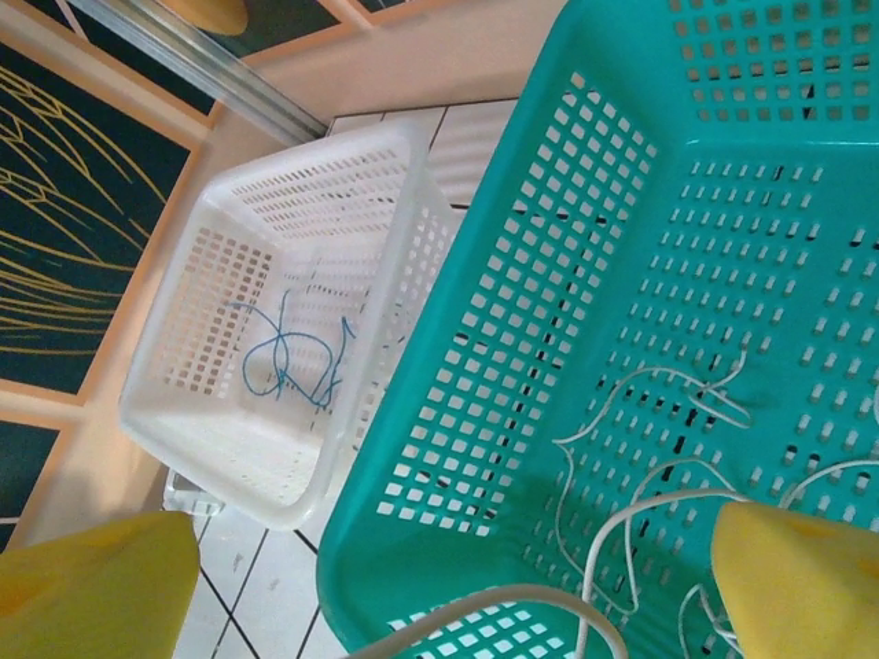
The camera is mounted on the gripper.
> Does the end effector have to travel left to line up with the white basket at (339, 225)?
Yes
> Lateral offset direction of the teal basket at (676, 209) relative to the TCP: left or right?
From what I can see, right.
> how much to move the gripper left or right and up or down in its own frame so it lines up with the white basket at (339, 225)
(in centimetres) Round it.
It's 10 cm left and 6 cm down in the gripper's frame.
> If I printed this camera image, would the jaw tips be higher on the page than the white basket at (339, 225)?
No.
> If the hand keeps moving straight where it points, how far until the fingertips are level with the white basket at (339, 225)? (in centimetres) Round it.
About 43 cm, forward only.
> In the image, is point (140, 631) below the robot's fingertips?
Yes.
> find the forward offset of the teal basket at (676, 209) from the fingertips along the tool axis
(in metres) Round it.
It's 0.25 m.
